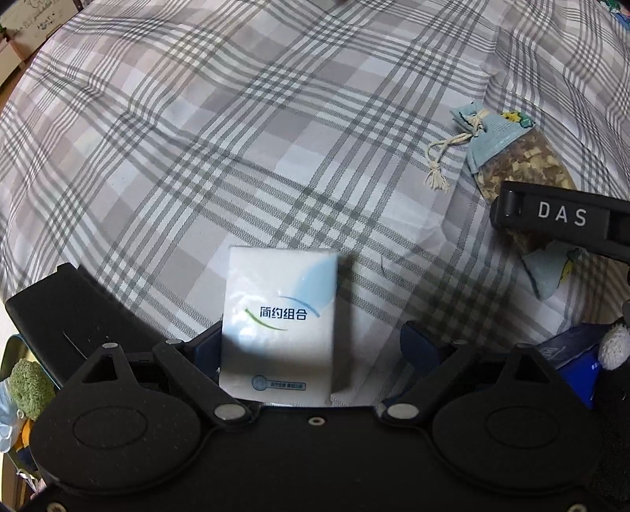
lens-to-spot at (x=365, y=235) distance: 15.7 centimeters
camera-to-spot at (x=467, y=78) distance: 19.0 centimeters
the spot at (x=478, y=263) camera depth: 15.1 centimeters
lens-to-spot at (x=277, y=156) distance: 17.4 centimeters
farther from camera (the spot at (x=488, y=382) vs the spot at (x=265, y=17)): The spot at (x=265, y=17)
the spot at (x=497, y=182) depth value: 14.2 centimeters
